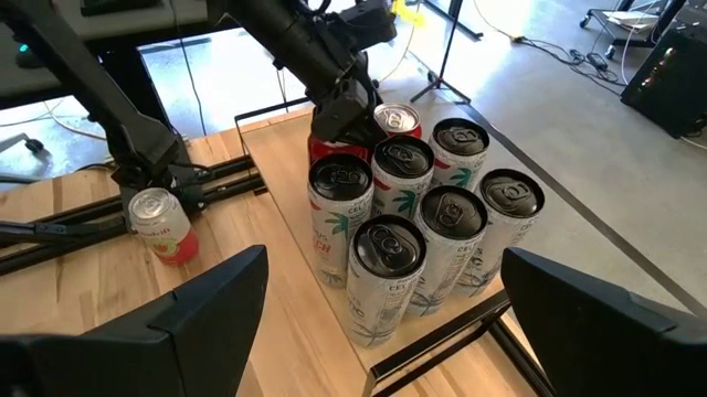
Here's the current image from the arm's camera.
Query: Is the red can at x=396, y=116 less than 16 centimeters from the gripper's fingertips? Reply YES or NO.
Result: NO
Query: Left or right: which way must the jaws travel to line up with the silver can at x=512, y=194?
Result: Looks like right.
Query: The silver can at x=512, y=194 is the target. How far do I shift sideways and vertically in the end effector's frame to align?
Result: It's 11.7 centimeters right and 4.7 centimeters down in the gripper's frame.
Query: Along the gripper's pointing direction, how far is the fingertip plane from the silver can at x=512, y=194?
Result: Approx. 18.9 centimeters.
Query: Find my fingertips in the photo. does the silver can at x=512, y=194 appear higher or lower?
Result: The silver can at x=512, y=194 is higher in the photo.
